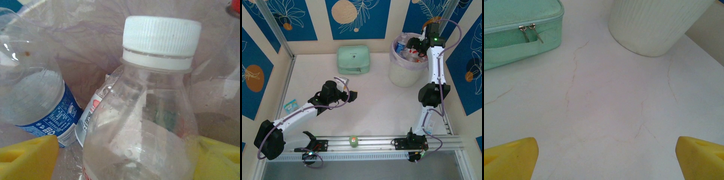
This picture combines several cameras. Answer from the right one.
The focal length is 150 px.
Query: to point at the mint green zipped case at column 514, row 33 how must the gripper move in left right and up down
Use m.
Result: 0.159 meters left, 0.050 meters up.
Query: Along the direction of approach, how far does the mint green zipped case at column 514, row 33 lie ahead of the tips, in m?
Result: 0.199 meters.
